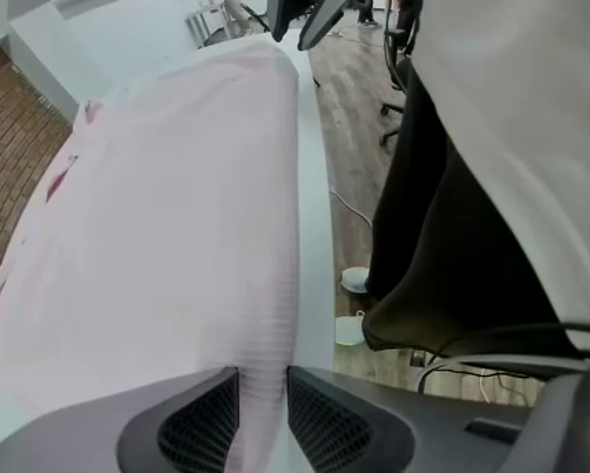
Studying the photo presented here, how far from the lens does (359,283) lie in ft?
2.869

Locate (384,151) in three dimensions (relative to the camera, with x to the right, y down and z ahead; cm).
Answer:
(56.5, -53.7, 127.5)

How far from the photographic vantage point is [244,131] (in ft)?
0.523

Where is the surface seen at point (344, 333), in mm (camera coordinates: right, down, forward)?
(209, 384, 781)

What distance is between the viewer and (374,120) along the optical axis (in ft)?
4.703

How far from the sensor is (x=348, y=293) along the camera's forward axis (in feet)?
2.930

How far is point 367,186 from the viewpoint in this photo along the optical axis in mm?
1158

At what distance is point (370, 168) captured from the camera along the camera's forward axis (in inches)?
47.93

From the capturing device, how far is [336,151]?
1.291 metres

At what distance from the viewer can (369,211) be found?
1084mm

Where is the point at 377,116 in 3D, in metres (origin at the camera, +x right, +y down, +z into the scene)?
(0.622, -0.896, 1.458)

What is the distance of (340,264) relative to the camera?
962 mm
